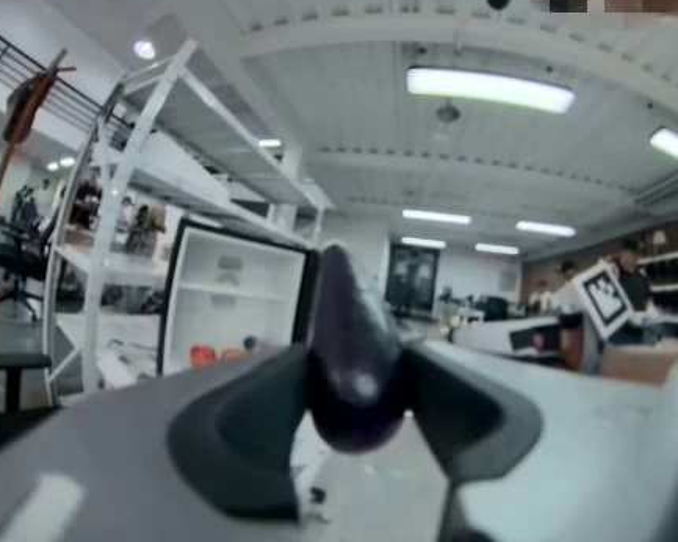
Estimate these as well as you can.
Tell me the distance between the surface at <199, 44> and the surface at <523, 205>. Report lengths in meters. 5.13 m
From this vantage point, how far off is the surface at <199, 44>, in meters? 1.13 m
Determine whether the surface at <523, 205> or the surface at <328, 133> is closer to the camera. the surface at <328, 133>
